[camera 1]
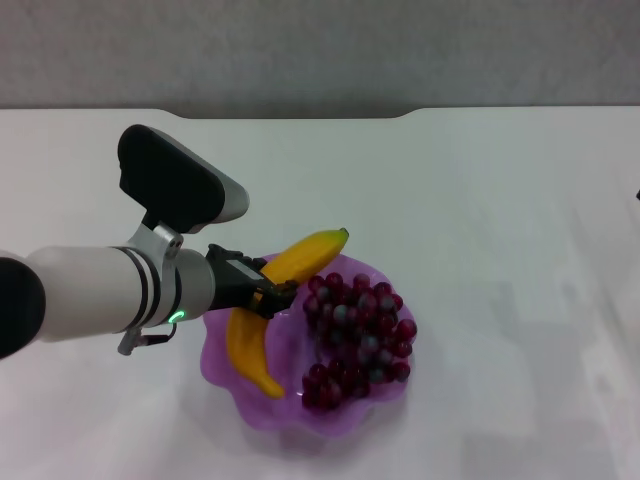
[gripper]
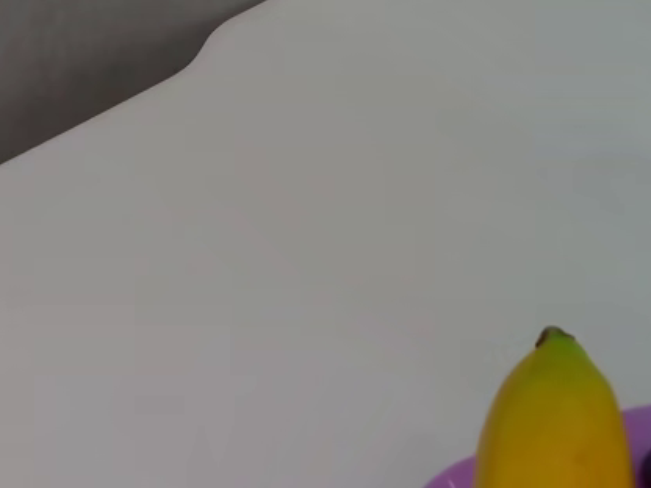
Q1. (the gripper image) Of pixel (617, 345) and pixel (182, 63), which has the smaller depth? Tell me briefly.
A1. Pretty sure it's pixel (617, 345).

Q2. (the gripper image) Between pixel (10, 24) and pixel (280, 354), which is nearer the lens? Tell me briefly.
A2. I'd say pixel (280, 354).

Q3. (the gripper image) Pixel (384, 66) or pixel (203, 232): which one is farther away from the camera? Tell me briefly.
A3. Pixel (384, 66), I'd say.

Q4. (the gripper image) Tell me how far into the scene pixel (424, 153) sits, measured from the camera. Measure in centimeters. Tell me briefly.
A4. That's 44.4 cm.

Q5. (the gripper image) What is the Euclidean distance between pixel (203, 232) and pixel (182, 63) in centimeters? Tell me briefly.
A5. The distance is about 16.6 cm.

